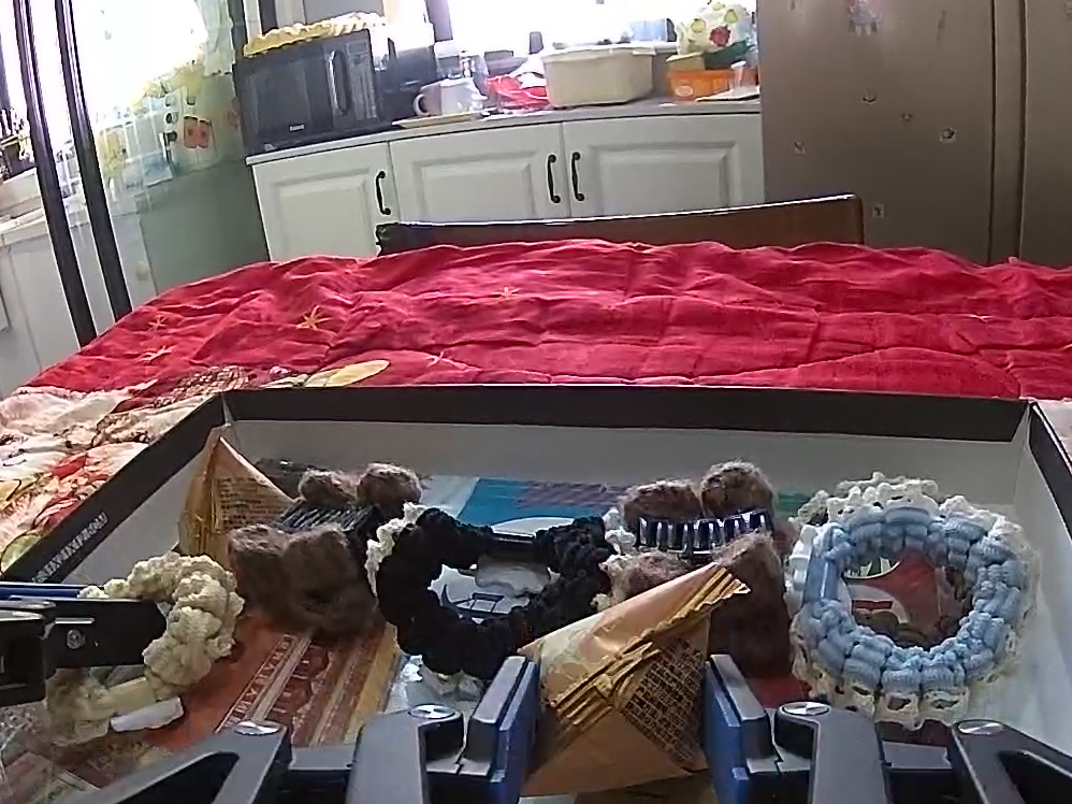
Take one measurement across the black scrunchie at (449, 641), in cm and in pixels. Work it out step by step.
Actual size ≈ 5.8 cm
Edge pixels: (376, 591), (593, 602)
Size in the image = √((593 − 376)² + (602 − 591)²) = 217 px
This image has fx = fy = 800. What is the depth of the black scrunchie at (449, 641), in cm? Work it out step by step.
Distance = focal length × actual size / size in the image = 800 × 5.8 / 217 = 21.4 cm
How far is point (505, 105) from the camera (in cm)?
178.9
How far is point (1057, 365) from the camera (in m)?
0.350
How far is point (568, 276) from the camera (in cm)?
50.5
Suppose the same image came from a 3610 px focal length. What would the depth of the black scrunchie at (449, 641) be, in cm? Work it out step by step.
Distance = focal length × actual size / size in the image = 3610 × 5.8 / 217 = 96.5 cm
